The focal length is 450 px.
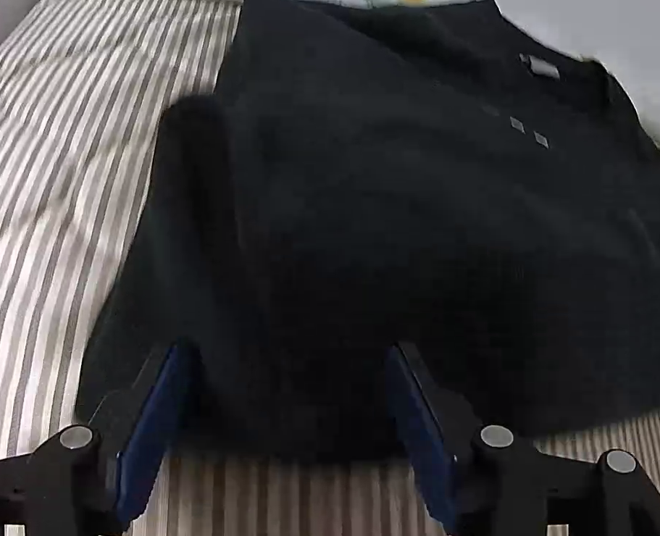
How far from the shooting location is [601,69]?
36.2cm

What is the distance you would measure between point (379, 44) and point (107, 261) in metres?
0.232

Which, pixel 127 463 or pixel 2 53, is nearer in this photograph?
pixel 127 463

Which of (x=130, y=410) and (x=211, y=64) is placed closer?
(x=130, y=410)

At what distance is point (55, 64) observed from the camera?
0.223 metres

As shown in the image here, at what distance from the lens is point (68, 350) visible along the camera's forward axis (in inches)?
5.73

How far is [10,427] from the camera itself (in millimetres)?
122

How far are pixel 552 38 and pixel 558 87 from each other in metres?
0.095

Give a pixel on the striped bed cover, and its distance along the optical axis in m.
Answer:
(2,240), 0.157 m

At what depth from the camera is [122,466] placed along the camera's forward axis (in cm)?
7.0

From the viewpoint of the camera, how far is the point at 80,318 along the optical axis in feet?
0.503

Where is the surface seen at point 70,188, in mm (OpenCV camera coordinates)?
(-122, -36, 183)

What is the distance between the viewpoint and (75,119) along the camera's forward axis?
0.204 metres

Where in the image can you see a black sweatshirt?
(424, 205)

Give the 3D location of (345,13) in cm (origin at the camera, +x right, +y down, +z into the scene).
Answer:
(1.5, -18.7, 29.2)

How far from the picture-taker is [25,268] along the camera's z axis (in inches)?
6.10

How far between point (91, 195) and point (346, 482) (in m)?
0.165

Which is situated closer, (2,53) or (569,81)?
(2,53)

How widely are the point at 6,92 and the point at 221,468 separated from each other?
24.1 centimetres
